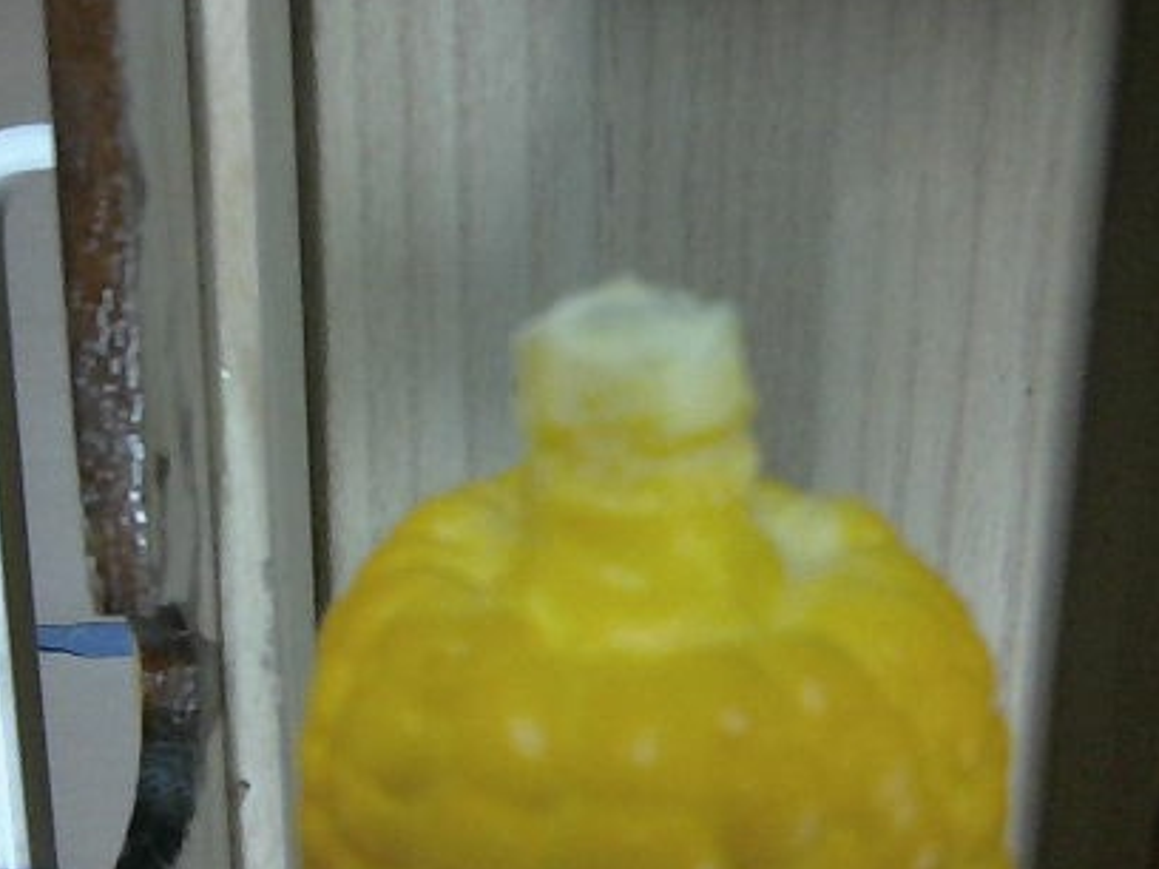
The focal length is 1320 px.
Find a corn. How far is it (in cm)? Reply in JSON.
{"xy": [654, 728], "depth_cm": 9.8}
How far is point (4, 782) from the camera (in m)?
0.23
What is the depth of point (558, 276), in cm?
23.5
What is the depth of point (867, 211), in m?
0.23
